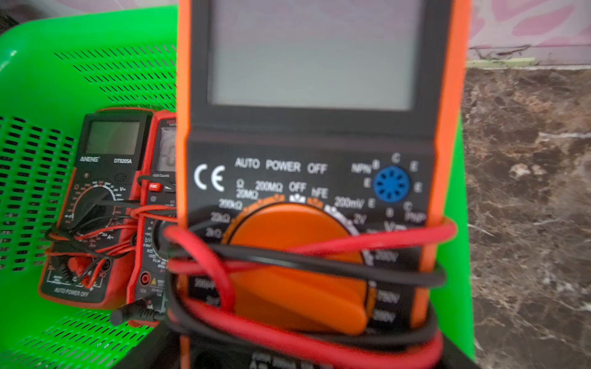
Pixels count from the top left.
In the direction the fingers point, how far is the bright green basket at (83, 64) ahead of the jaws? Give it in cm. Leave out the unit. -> 15.0
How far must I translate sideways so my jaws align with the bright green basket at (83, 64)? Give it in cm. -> left: 19.3
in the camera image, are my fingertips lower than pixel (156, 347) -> no
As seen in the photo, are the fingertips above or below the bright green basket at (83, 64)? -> below
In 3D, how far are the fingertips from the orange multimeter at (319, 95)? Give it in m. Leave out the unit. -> 0.083
